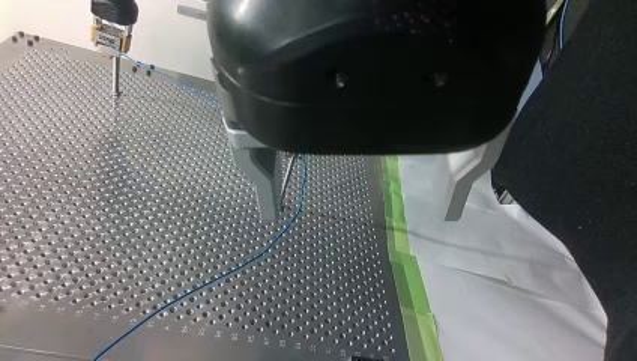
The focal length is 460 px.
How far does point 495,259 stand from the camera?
85.7 cm

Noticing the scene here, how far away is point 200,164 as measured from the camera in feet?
2.644

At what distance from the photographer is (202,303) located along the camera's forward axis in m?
0.586

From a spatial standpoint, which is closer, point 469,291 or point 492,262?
point 469,291

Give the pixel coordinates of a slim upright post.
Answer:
[287, 176]

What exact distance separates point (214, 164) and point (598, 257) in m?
0.745

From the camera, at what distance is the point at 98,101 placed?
2.831 ft

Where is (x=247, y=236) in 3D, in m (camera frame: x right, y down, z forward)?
(-0.117, 0.065, 0.700)

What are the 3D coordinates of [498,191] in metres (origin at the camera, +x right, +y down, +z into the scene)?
(0.424, -0.007, 1.114)

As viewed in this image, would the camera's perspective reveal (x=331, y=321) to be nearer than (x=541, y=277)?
Yes

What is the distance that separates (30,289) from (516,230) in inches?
34.09

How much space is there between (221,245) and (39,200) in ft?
0.839

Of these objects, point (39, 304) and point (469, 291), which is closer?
point (39, 304)

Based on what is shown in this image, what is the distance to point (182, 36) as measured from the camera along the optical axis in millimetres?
1431

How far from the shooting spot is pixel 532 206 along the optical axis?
3.351 ft

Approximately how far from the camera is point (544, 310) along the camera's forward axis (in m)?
0.782

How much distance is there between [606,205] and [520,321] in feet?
1.042

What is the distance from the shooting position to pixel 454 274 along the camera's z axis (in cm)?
78.1
